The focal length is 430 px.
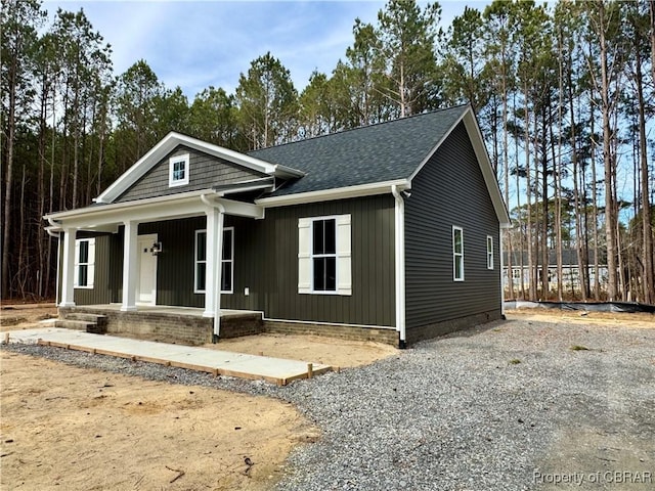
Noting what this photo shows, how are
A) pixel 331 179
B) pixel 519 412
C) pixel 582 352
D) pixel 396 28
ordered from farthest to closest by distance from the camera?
pixel 396 28 > pixel 331 179 > pixel 582 352 > pixel 519 412

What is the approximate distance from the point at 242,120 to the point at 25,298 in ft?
44.6

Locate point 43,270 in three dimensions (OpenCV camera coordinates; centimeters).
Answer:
(-1400, 124, 2105)

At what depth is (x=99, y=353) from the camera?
7188 mm

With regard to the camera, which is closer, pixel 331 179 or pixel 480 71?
pixel 331 179

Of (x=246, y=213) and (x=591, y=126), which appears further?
(x=591, y=126)

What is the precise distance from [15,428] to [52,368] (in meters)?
2.79

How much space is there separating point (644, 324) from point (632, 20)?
12833mm

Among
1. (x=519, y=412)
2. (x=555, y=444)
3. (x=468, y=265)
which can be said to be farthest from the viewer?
(x=468, y=265)

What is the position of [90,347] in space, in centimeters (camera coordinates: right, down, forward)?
(-412, 177, 742)

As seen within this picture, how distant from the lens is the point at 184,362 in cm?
612

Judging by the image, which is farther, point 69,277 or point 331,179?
point 69,277

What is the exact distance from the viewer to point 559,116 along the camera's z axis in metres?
19.7

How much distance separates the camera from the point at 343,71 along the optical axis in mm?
22000

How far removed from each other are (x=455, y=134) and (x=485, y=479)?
9.27 metres

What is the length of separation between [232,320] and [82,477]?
586 cm

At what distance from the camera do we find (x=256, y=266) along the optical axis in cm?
955

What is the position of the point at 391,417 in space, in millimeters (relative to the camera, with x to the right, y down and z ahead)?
(589, 1587, 3928)

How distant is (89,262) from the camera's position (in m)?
13.4

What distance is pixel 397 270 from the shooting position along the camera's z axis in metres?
7.70

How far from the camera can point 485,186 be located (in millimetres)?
12711

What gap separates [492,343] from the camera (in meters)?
8.40

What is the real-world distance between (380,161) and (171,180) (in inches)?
239
